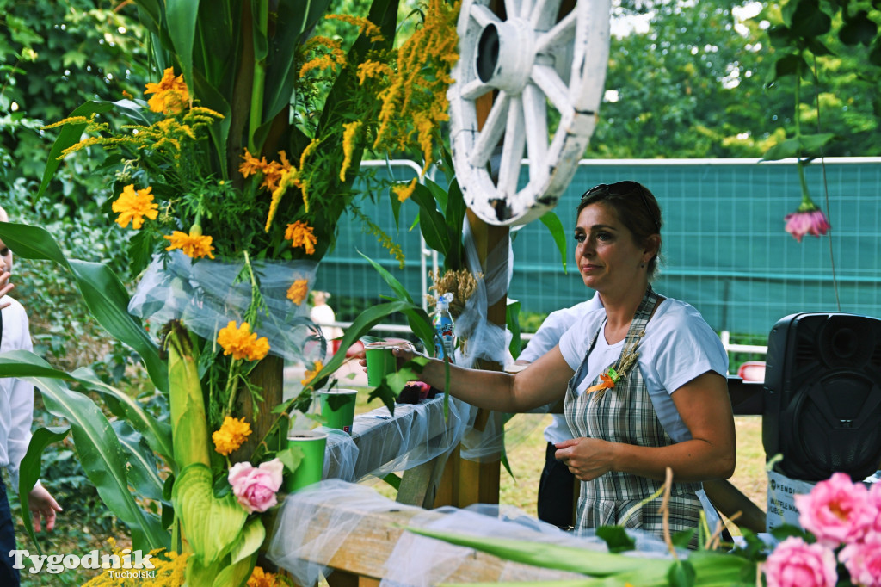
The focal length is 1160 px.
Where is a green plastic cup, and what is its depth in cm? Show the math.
Location: (309, 459)
Endpoints: (299, 488), (314, 430)
Size in the image = sqrt((314 - 299)^2 + (488 - 430)^2) = 60 px
True size: about 11.6 cm
Distance from the camera = focal length * true size / size in the image = 1160 * 11.6 / 60 = 224.3 cm
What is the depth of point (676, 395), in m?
2.471
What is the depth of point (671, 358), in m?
2.491
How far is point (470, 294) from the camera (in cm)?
258.8
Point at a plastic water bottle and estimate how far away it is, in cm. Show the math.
Location: (444, 329)
Endpoints: (444, 293), (444, 359)
Size in the image = 359 - 293 = 66 px
True size: about 14.6 cm
Distance from the camera = focal length * true size / size in the image = 1160 * 14.6 / 66 = 256.6 cm
